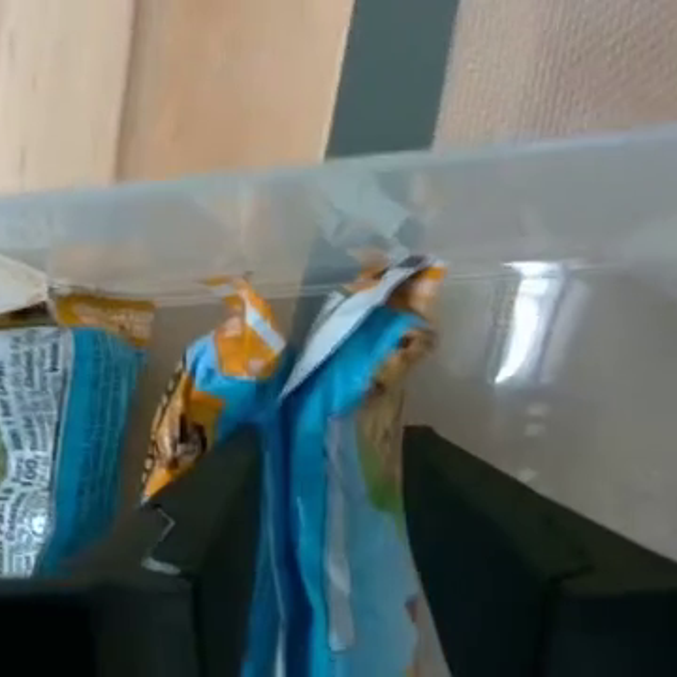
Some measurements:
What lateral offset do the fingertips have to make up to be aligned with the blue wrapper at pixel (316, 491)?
0.3 cm left
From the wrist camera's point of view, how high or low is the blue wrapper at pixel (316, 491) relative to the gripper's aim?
0.5 cm down
